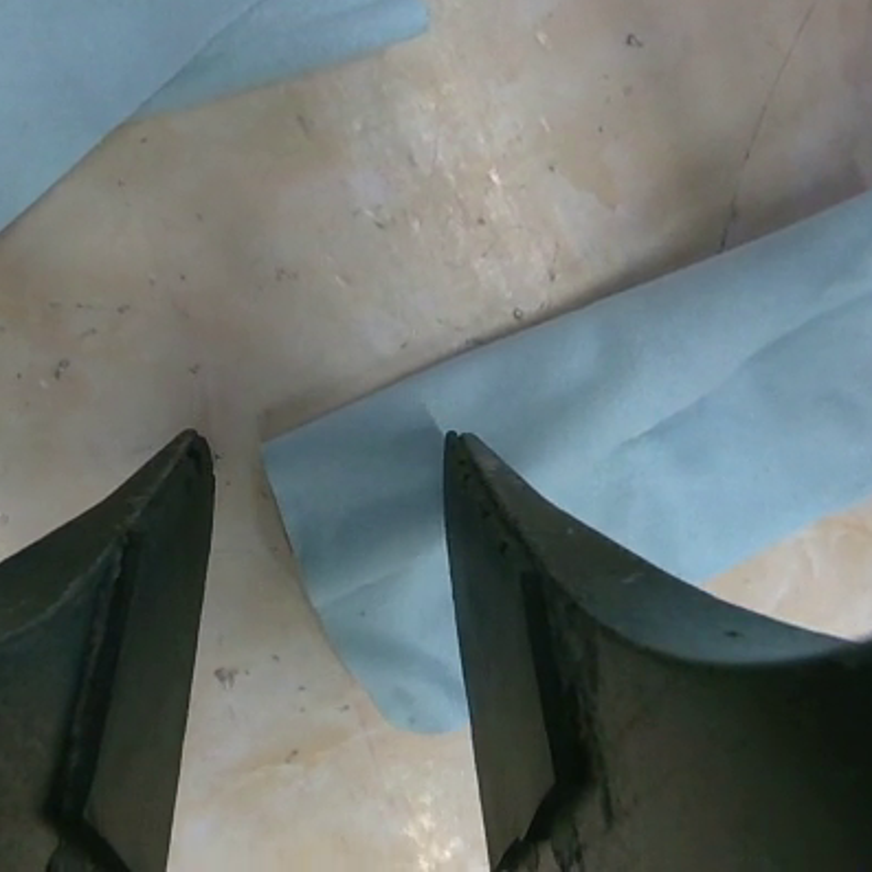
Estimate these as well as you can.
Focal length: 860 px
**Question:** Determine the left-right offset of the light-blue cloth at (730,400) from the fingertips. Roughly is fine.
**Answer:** Right by 8cm

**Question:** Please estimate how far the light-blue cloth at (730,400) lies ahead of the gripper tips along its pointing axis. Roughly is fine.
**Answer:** 2cm

